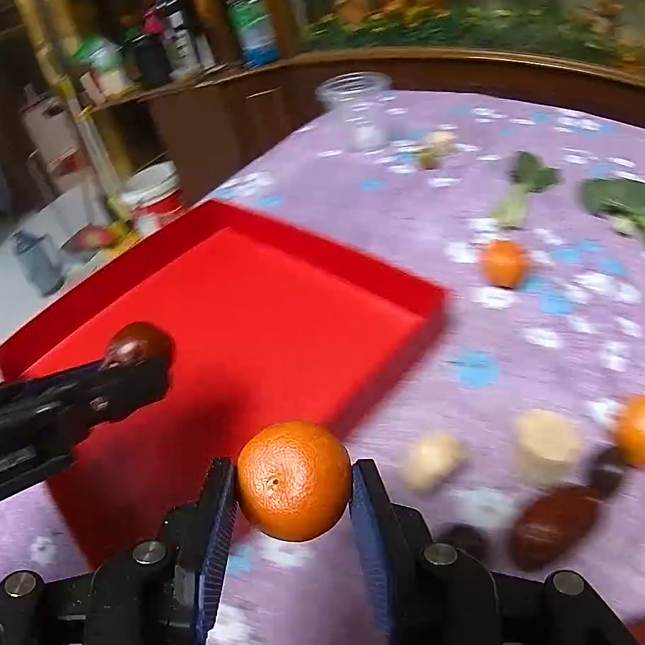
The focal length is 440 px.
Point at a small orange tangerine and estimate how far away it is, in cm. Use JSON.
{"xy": [293, 479], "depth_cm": 10.6}
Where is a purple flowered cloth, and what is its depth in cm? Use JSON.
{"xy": [602, 559], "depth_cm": 14.1}
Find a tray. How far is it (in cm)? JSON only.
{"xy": [281, 308], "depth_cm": 29.6}
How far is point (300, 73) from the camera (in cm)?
124.7
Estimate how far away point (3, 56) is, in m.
2.458
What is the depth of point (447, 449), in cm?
17.4
